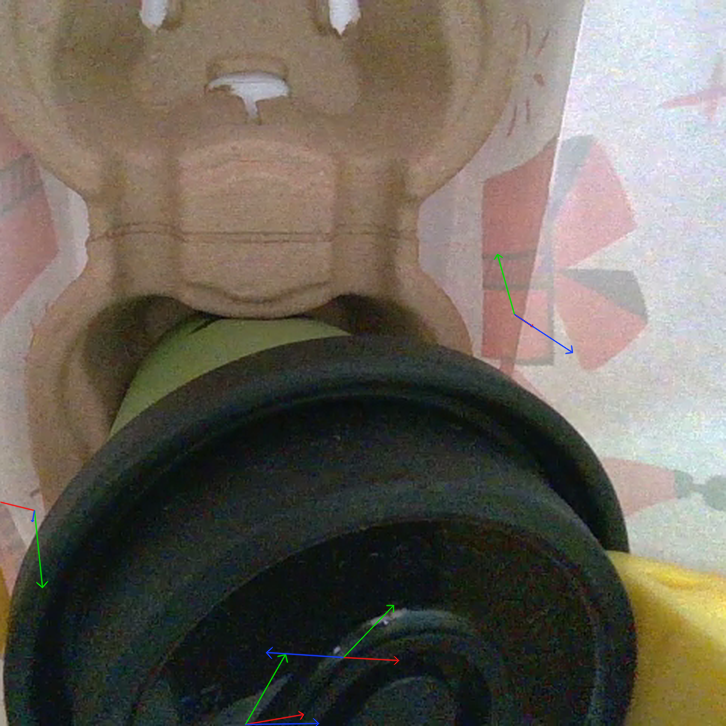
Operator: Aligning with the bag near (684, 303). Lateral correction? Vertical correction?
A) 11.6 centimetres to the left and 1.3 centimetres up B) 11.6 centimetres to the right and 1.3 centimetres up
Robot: B
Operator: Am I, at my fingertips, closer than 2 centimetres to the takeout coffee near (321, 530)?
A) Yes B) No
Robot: B
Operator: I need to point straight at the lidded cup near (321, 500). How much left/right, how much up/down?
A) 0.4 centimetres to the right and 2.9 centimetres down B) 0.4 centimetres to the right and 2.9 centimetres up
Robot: B
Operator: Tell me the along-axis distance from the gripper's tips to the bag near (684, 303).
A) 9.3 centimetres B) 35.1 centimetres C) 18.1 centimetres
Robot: A
